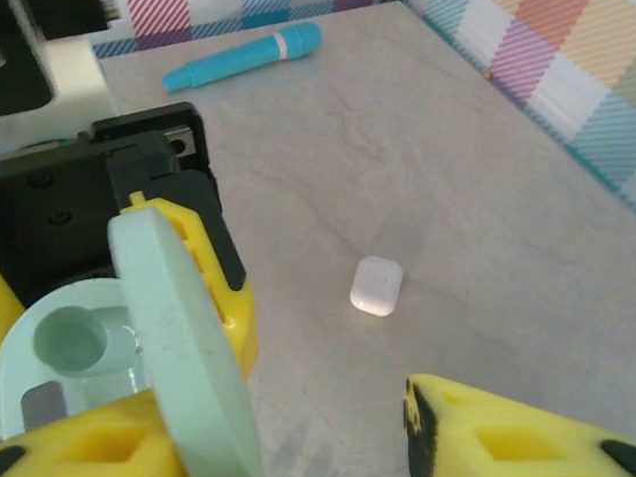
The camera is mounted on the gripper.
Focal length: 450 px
Any idea how far the spot at pixel 520,9 is from the lid at 183,341? Answer in cm. Digits only.
Answer: 71.8
Can you tell how far the lid at 183,341 is from the camera? Answer in cm. Digits only.
Answer: 6.3
Who's closer to the camera, the spot at pixel 429,421 or the spot at pixel 598,201?
Answer: spot at pixel 429,421
I'd like the distance from the camera to the spot at pixel 520,9. Answer in cm. Digits only.
Answer: 62.4
I need the actual distance from the spot at pixel 124,69 to the spot at pixel 387,290, not the on-screen one. Answer in cm. Digits only.
Answer: 47.0
At what distance from the camera does the spot at pixel 387,290 appear? Answer in cm. Digits only.
Answer: 43.1
